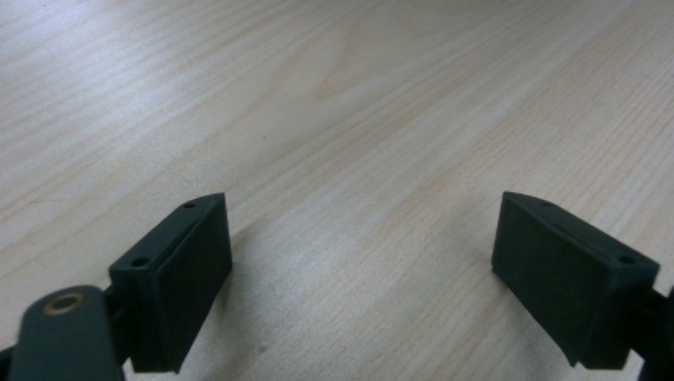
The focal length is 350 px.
proximity winner pixel [236, 324] vs pixel [355, 116]:
Pixel [236, 324].
distance from pixel [48, 186] to pixel [355, 116]:
11cm.
pixel [514, 313] camera range:
10cm.
deeper of pixel [212, 53] and pixel [491, 302]:
Pixel [212, 53].
less depth (pixel [48, 186] vs pixel [514, 361]):
Pixel [514, 361].
distance from pixel [236, 324] to pixel [491, 302]:
7cm.
